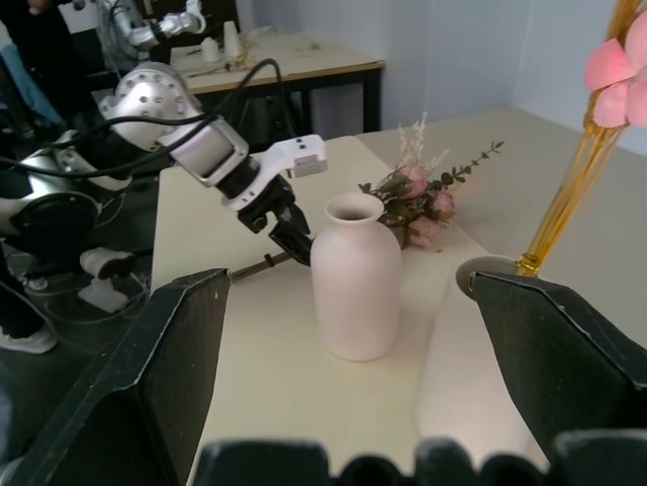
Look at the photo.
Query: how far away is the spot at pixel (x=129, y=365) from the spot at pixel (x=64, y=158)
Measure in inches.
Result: I'd say 14.6 in.
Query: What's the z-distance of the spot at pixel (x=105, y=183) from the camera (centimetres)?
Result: It's roughly 37.3 cm from the lens.
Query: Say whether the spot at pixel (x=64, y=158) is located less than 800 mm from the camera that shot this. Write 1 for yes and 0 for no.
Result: 1
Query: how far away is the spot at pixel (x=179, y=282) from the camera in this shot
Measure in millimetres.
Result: Estimated at 82 mm.
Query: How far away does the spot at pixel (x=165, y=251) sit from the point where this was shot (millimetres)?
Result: The camera is 541 mm from the spot at pixel (x=165, y=251).
